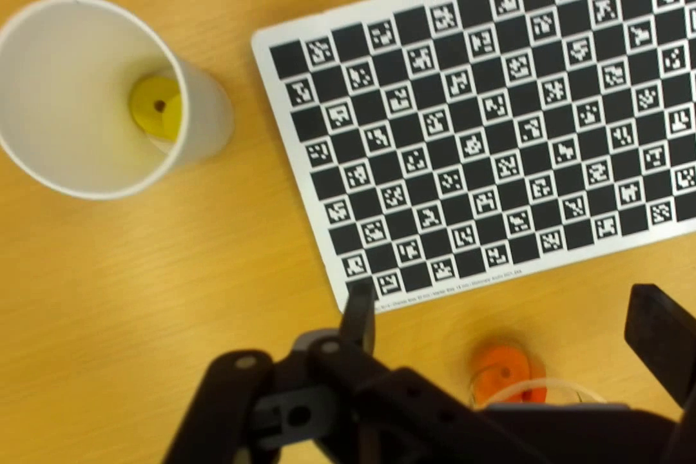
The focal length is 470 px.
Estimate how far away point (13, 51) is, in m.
0.20
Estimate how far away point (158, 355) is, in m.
0.35
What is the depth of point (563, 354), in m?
0.36
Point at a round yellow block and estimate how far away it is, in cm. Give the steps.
Position in the image: (147, 109)
Opposite edges: (155, 76), (155, 136)
Apparent size = 136 - 76 = 60 px
True size ≈ 3.7 cm
Depth = focal length · true size / apparent size = 470 · 3.7 / 60 = 29.0 cm
